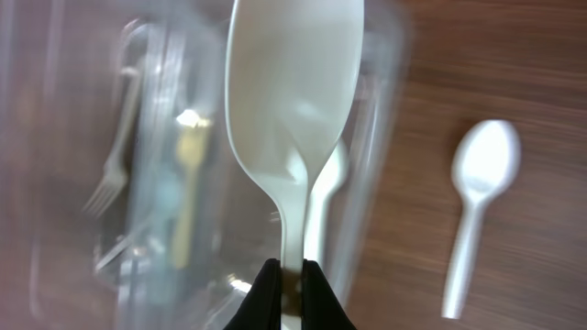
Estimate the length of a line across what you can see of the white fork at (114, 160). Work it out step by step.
Actual size ≈ 17.1 cm
Edges: (99, 215), (141, 65)
Apparent size = √((141 − 99)² + (215 − 65)²) = 156 px
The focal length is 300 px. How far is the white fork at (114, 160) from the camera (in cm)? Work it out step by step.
Depth = focal length × actual size ÷ apparent size = 300 × 17.1 ÷ 156 = 32.9 cm
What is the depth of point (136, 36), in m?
0.30
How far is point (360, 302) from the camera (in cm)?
26.8
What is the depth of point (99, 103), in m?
0.32
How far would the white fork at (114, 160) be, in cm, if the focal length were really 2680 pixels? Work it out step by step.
Depth = focal length × actual size ÷ apparent size = 2680 × 17.1 ÷ 156 = 293.8 cm
